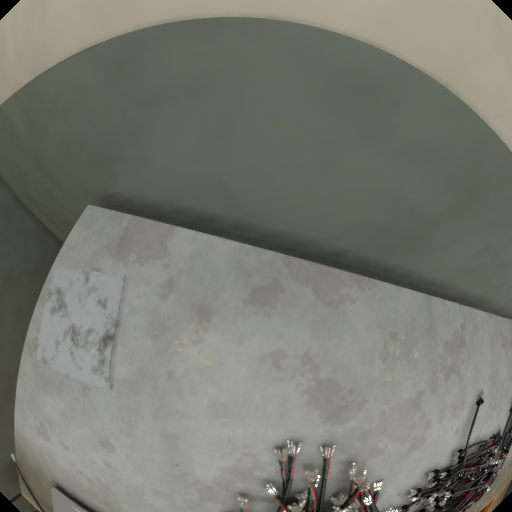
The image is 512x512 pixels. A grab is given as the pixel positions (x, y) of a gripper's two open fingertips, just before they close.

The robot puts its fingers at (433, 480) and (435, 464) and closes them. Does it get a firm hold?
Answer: No

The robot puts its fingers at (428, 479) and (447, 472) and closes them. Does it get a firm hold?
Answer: No

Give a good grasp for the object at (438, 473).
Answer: [[421, 483], [439, 466]]

